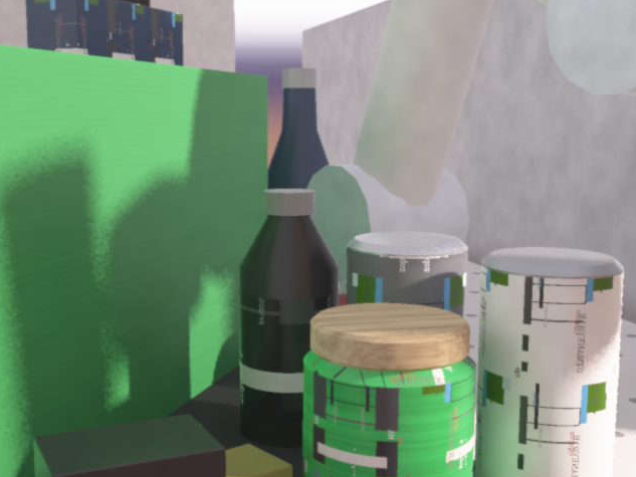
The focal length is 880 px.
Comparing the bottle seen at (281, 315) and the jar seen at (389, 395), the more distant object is the bottle.
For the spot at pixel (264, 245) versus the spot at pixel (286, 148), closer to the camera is the spot at pixel (264, 245).
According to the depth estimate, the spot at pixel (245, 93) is 65.5 centimeters from the camera.
